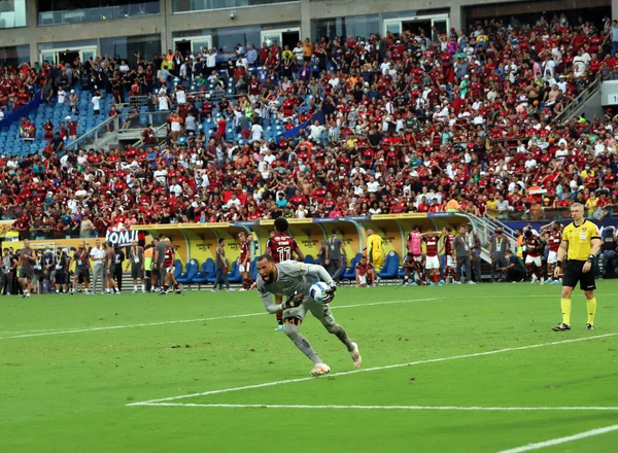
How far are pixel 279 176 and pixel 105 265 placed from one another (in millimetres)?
7591

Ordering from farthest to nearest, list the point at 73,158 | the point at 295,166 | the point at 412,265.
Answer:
the point at 73,158 → the point at 295,166 → the point at 412,265

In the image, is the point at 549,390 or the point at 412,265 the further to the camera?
the point at 412,265

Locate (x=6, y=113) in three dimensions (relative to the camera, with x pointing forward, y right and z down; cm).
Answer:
(6025, -1532, -572)

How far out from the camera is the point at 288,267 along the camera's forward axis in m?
13.4

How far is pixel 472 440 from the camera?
8.83m

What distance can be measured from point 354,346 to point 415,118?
32.6 meters

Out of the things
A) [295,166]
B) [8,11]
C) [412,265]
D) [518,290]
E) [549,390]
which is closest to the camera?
[549,390]

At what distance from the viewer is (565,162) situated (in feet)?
127

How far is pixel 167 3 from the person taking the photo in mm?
60031

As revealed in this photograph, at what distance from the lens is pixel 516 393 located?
11.4 m

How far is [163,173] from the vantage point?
1924 inches

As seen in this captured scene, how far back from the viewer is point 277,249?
21953 mm

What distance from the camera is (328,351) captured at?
16.7 m

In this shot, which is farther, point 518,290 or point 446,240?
point 446,240

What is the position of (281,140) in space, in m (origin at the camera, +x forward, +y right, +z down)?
(48.16, -1.11, -3.48)

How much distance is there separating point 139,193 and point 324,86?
30.2ft

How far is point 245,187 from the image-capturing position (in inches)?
1801

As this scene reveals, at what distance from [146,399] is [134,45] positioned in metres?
50.7

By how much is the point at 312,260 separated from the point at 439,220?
4.80 m

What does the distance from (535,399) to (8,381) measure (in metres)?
6.71

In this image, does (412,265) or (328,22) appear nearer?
(412,265)

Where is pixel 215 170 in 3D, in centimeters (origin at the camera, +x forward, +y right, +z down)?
(4788, -375, -226)
